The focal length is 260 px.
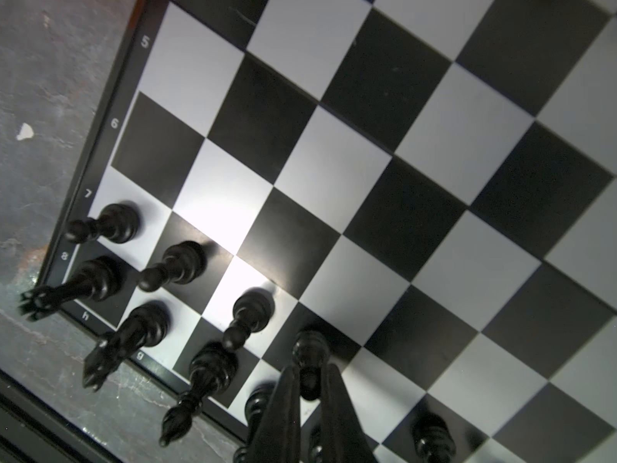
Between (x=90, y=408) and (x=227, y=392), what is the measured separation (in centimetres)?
10.6

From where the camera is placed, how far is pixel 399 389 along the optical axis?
0.11m

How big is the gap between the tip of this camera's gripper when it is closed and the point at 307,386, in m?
0.007

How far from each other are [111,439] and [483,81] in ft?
0.83

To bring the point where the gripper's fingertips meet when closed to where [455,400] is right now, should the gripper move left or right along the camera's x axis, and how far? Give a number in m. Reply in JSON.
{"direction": "right", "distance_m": 0.061}

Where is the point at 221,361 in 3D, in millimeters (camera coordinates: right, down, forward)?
(-37, 51, 110)

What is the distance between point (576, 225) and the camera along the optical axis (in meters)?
0.09

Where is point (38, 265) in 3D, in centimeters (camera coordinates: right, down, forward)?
(-14.9, 1.7, 14.2)

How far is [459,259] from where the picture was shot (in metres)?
0.10

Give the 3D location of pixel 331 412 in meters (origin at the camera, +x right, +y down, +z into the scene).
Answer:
(0.006, 0.045, 0.070)

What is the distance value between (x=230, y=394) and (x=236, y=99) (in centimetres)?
11.8

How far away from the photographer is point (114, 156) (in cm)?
10.7

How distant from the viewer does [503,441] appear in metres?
0.11

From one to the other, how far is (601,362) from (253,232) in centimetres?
13.7

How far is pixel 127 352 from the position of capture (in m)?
0.10

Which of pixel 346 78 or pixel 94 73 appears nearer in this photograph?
pixel 346 78

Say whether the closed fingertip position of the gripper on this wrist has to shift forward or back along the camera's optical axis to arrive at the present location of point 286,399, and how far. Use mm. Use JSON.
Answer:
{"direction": "back", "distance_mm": 20}

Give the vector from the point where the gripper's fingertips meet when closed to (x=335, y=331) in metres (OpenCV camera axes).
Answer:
(0.012, -0.011, 0.012)

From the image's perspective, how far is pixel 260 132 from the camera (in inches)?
3.80

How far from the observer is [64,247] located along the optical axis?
0.387ft

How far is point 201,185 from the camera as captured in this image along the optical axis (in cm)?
10.3

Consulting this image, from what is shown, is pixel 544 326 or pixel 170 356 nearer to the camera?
pixel 544 326

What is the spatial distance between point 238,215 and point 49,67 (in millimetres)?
115

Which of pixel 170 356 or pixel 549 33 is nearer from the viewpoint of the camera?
pixel 549 33

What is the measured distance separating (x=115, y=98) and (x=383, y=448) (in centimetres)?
17.6
